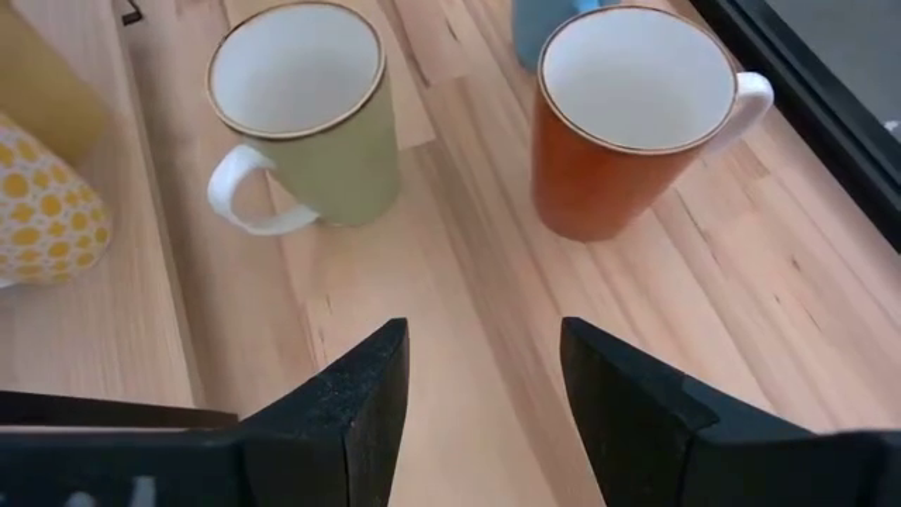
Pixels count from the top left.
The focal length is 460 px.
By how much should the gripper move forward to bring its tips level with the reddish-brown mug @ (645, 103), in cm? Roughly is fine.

13 cm

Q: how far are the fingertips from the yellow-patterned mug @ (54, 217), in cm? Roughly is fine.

26 cm

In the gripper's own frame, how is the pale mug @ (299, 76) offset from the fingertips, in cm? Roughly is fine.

10 cm to the left, 6 cm up, 18 cm forward

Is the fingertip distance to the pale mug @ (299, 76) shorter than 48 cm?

yep

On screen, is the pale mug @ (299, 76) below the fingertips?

nope

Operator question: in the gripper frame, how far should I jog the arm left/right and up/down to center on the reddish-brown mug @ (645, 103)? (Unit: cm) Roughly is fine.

8 cm to the right, 5 cm up

